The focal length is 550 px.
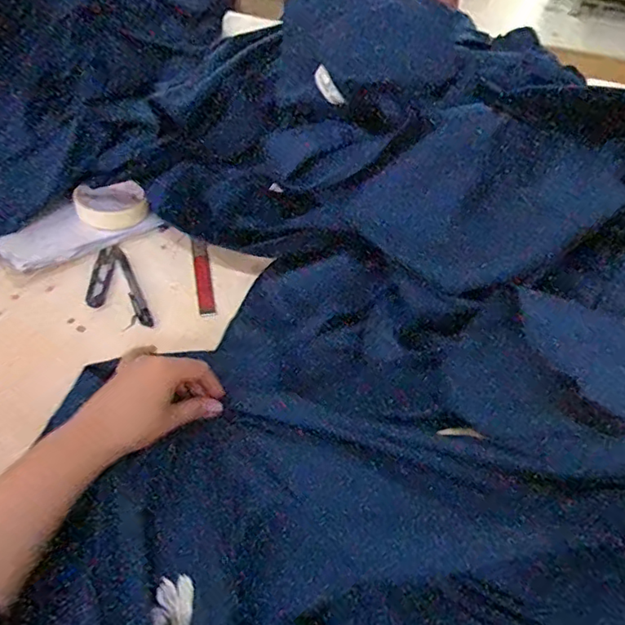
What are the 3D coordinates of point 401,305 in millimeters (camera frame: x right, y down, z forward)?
(90, -7, 549)

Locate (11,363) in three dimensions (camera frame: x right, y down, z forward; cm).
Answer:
(-29.1, 4.9, 53.1)

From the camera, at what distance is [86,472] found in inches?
16.19

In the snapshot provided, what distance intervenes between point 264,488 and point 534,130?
0.44m

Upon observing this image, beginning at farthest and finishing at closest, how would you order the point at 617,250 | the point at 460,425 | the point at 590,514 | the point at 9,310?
the point at 9,310 > the point at 617,250 > the point at 460,425 > the point at 590,514

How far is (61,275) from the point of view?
0.61 metres

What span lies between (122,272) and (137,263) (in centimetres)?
2.1

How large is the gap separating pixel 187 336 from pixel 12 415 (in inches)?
6.73

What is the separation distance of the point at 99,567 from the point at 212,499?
0.09m

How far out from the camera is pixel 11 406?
19.40 inches

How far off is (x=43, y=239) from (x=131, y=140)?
0.16 metres

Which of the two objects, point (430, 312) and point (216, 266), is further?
point (216, 266)

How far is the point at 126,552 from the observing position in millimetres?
383

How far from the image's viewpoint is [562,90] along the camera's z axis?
0.57 meters

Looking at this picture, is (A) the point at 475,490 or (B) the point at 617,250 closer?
(A) the point at 475,490

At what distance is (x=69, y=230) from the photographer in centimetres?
64.1

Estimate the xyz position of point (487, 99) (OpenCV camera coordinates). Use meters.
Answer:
(0.188, -0.229, 0.588)

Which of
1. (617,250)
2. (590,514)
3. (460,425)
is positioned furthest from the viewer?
(617,250)

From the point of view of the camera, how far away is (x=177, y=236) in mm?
679

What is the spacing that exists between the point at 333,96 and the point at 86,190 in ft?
1.06

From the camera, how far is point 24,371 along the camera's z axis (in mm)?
523

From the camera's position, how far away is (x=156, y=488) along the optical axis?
418 mm

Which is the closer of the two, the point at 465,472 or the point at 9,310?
the point at 465,472
